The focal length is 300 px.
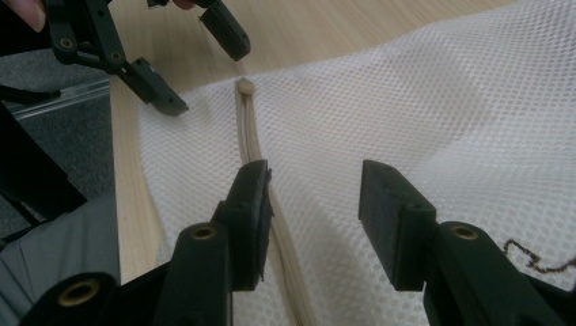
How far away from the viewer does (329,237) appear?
147 millimetres

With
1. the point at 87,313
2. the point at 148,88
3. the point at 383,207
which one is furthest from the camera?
the point at 148,88

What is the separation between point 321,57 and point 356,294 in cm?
17.7

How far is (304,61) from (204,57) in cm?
8.3

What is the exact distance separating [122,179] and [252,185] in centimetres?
14.2

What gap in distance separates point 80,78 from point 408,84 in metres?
1.257

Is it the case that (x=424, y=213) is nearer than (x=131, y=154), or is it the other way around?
(x=424, y=213)

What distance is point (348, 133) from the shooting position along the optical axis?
19.3cm

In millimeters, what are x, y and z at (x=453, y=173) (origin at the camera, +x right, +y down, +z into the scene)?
(92, 6, 163)

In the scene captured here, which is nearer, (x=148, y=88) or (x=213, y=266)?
(x=213, y=266)

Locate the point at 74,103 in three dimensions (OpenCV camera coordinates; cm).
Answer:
(-75.0, -20.7, 103.0)

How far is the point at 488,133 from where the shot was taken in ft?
0.591

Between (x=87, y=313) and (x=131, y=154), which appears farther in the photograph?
(x=131, y=154)

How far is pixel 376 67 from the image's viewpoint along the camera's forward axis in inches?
8.69

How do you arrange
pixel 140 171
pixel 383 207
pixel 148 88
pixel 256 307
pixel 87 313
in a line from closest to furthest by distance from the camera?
pixel 87 313, pixel 383 207, pixel 256 307, pixel 148 88, pixel 140 171

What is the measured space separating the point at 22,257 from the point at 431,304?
0.957 feet

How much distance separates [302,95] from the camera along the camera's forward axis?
21.2cm

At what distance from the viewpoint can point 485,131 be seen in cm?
18.1

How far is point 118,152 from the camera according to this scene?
0.660ft

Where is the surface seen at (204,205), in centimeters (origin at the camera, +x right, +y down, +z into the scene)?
(-4.7, 2.5, 16.8)

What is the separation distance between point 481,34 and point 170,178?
0.245m

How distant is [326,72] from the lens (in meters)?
0.222

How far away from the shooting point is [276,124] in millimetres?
198
